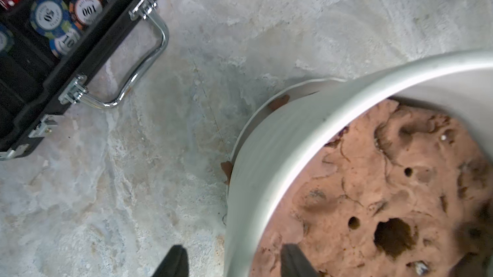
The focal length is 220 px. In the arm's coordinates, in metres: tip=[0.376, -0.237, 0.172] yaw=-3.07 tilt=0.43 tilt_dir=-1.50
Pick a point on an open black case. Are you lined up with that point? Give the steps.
Open black case: pixel (25, 66)
Where the gripper would land: (235, 254)
Error right in the image: about -0.217 m
Error up in the image: about 0.108 m
Image right, in the arm's axes = (cos(yaw), sin(yaw)) = (cos(-3.07), sin(-3.07)) = (-0.997, -0.072)
Image up, in the arm's axes = (-sin(yaw), cos(yaw)) = (0.072, -0.997)
Move = error right * image right + error up * image up = -0.217 * (-0.997, -0.072) + 0.108 * (0.072, -0.997) = (0.224, -0.092) m
Goal = tip + move = (0.376, -0.237) + (0.224, -0.092) = (0.600, -0.329) m
Distance to move = sqrt(0.224^2 + (-0.092)^2) = 0.242 m
Lined up (within 0.02 m)? 0.242 >= 0.02, so no
